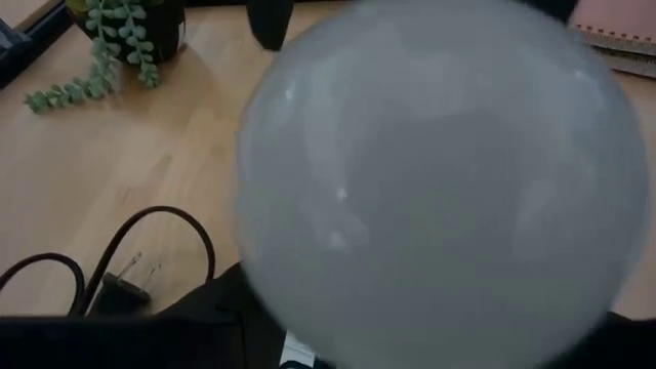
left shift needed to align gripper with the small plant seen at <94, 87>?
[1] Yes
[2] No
1
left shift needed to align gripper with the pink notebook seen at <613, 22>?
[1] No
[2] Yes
1
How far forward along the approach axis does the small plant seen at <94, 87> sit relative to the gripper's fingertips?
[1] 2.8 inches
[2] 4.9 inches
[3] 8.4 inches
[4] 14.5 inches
3
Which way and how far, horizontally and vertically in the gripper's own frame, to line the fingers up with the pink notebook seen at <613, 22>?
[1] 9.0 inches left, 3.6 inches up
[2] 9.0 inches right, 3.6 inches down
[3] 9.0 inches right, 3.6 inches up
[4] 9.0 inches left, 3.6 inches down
3
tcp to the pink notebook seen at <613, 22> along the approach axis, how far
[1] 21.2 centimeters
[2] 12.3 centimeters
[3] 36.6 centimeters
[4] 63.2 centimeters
1
